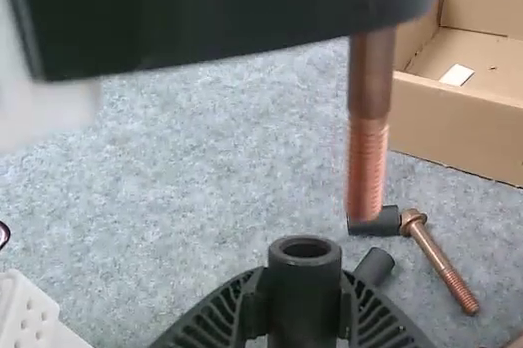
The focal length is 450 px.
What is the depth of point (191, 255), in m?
0.300
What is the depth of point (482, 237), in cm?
29.4
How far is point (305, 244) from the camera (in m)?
0.121
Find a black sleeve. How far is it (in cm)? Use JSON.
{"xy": [301, 311], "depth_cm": 11.2}
